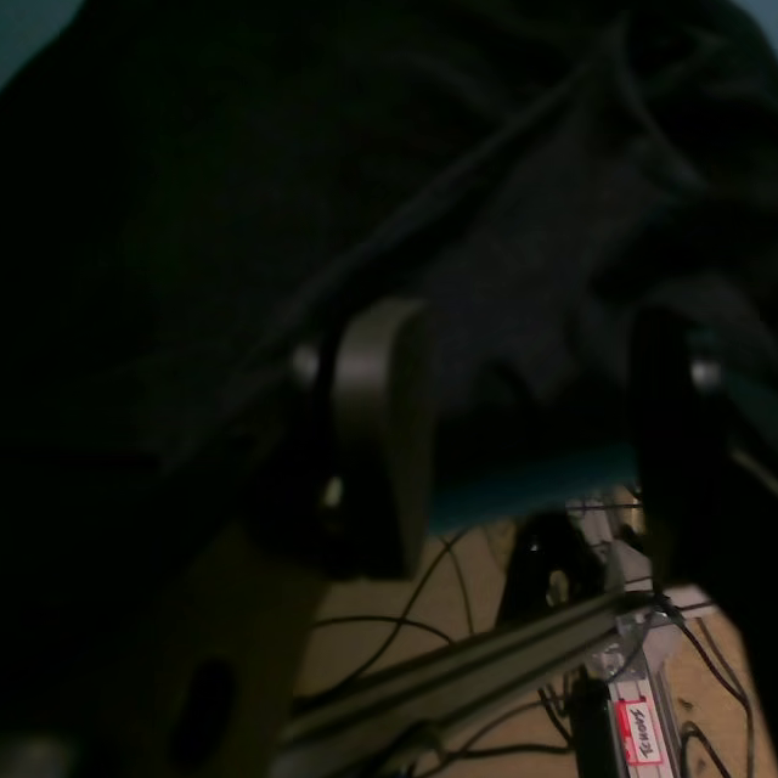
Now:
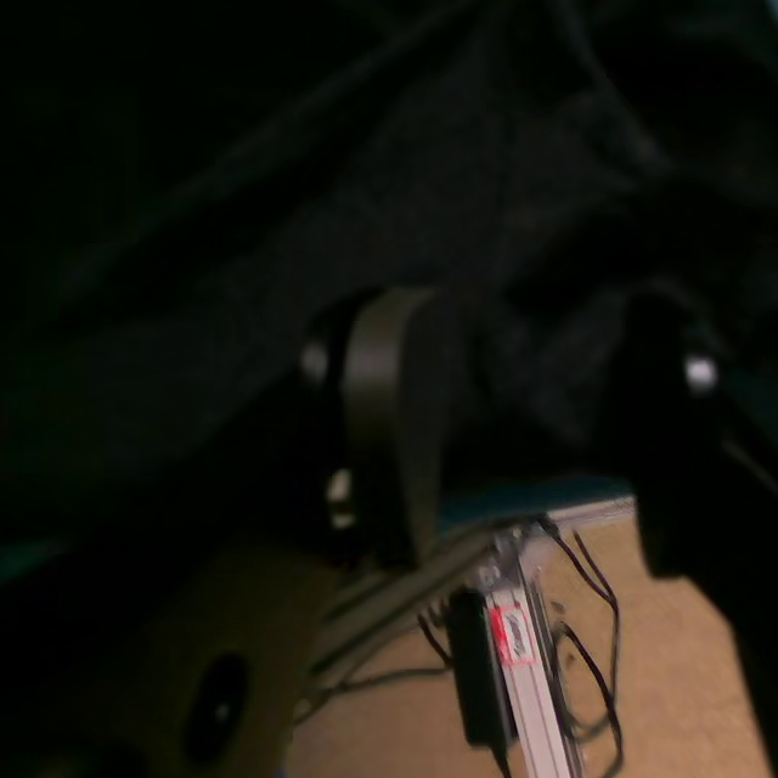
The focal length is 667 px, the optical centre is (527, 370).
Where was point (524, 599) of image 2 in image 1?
[650, 693]
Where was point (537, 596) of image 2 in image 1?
[664, 691]
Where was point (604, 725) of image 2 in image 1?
out of view
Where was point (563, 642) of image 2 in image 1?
[693, 745]
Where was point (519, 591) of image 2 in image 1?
[644, 683]
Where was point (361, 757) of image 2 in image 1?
out of view
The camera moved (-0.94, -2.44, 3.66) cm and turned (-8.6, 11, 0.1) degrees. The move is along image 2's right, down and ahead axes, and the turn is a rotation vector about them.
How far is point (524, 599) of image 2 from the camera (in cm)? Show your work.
Same point in image 1: (650, 693)
Lens distortion: small
With the camera's turn undone = (650, 693) rotated by (8.6, -11, -0.1) degrees = (518, 573)
Parallax in y = 573 - 599 = -26 px
Pixels from centre = 573 - 370 = 203 px
Depth = (focal length · move down - pixels from centre · move ahead) / parallax = (667 · (-2.44) - 203 · 3.66) / (-26) = (-1627.48 - 742.98) / (-26) = -2370.46 / (-26) = 91.2 cm
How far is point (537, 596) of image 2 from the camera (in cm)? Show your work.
Same point in image 1: (664, 691)
Lens distortion: small
With the camera's turn undone = (664, 691) rotated by (8.6, -11, -0.1) degrees = (530, 570)
Parallax in y = 570 - 596 = -26 px
Pixels from centre = 570 - 370 = 200 px
Depth = (focal length · move down - pixels from centre · move ahead) / parallax = (667 · (-2.44) - 200 · 3.66) / (-26) = (-1627.48 - 732) / (-26) = -2359.48 / (-26) = 90.7 cm
